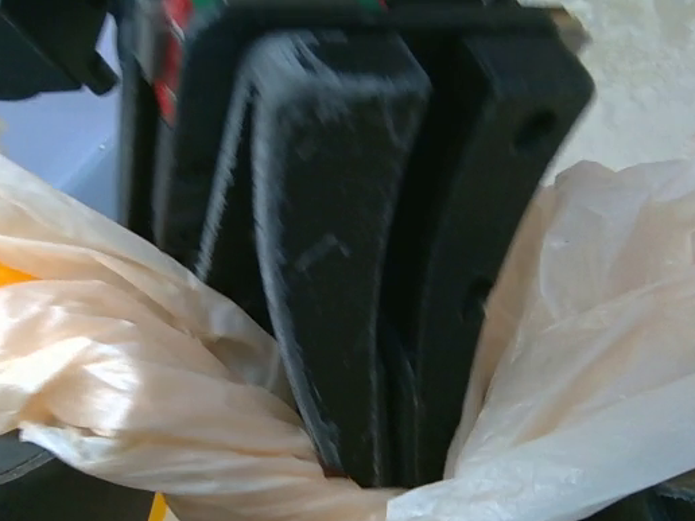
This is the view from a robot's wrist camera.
What is the range offset of point (477, 392) behind point (15, 354) (m)? Round it.
Answer:
0.04 m, approximately.
I need to know: is point (4, 383) nearer the camera than point (76, 88) is?
Answer:
Yes.
Tell me the distance between the camera and point (492, 354). Answer in m. Round it.
Answer:
Looks like 0.12 m.
